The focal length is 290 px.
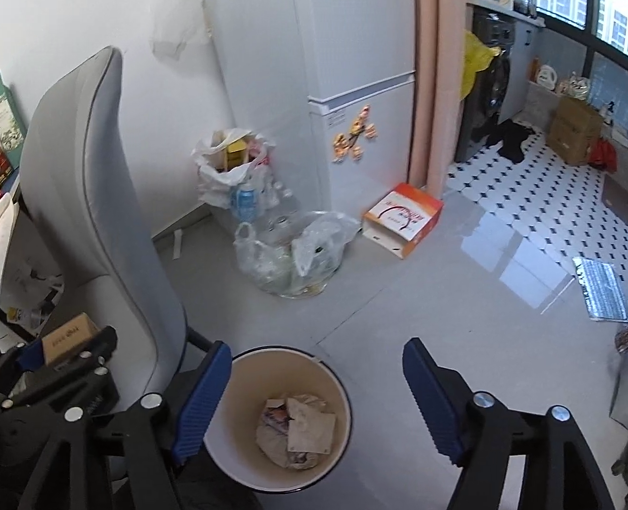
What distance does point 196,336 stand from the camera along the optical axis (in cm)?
61.4

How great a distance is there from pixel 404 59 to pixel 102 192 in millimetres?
914

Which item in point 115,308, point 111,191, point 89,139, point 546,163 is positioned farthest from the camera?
point 546,163

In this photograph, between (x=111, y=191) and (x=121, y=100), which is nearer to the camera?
(x=111, y=191)

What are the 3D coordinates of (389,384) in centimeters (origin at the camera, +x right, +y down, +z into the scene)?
(22.0, 37.7, 77.6)

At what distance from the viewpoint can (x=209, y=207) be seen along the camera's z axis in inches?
48.75

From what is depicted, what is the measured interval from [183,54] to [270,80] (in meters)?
0.400

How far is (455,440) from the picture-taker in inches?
2.48

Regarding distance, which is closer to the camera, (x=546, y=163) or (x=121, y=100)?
(x=121, y=100)

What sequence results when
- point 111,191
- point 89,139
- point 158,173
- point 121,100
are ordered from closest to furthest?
1. point 89,139
2. point 111,191
3. point 121,100
4. point 158,173

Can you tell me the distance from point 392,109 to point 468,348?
814 mm

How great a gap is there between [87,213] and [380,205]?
977 millimetres

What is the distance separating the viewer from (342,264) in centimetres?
107.1

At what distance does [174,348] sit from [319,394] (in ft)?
0.968

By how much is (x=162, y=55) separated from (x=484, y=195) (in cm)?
151.0

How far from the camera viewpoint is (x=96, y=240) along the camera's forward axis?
11.21 inches

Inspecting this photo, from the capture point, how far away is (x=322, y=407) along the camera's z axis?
0.563 metres

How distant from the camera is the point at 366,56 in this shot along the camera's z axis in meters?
0.659

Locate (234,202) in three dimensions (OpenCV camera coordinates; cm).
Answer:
(-26.4, -17.5, 93.2)

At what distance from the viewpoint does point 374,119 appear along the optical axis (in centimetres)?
83.0

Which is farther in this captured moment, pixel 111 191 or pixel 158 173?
pixel 158 173

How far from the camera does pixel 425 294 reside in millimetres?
952

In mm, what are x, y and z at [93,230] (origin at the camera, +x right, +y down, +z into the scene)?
(-263, -31, 276)
